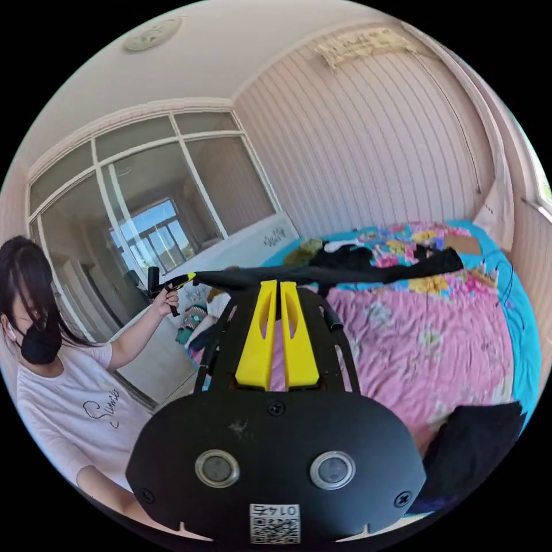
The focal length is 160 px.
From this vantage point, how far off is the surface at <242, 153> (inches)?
64 inches from the camera.

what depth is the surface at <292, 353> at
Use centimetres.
Approximately 7 centimetres.

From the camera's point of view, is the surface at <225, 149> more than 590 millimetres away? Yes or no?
yes

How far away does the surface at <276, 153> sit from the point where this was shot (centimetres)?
About 152 centimetres.

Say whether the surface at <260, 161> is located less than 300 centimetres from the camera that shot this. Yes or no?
yes

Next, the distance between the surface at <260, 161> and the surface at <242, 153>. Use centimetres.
That's roughly 25 centimetres.

